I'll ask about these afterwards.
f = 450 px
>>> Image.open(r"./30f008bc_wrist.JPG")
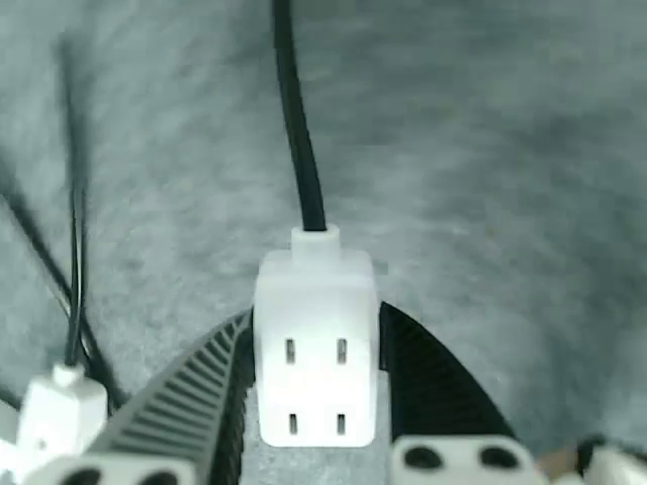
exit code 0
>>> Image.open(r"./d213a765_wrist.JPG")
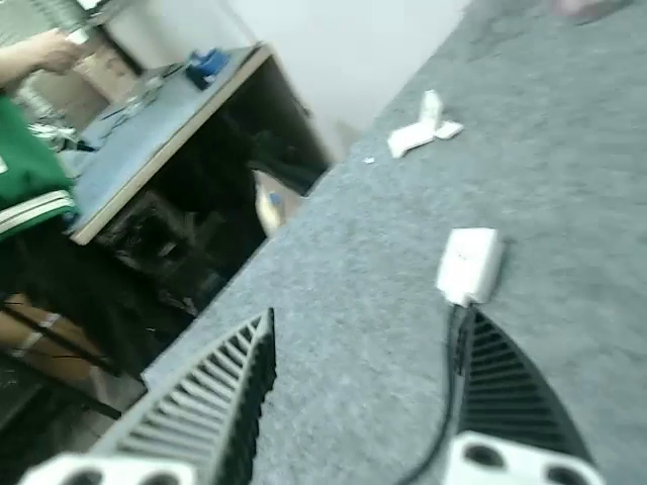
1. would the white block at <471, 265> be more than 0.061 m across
no
